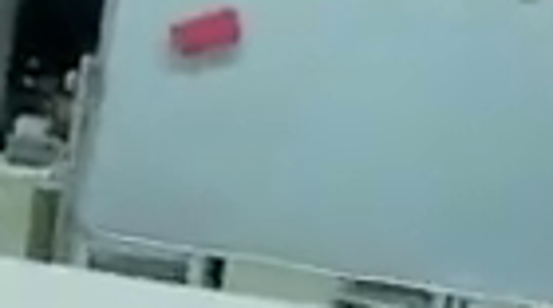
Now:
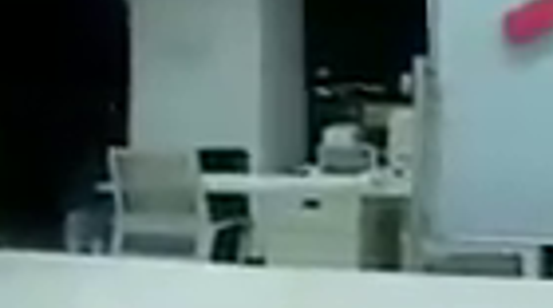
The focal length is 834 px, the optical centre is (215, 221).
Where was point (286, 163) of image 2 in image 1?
out of view
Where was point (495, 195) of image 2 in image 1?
[144, 199]
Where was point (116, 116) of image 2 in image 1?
out of view
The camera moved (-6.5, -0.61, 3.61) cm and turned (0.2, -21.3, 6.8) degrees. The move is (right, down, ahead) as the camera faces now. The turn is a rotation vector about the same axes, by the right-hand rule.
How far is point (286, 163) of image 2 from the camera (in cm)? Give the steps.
Same point in image 1: out of view, so can't triangulate
Depth ≈ 635.5 cm
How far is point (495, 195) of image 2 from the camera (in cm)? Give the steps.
Same point in image 1: (144, 199)
Lens distortion: too large to triangulate
Depth ≈ 128.2 cm
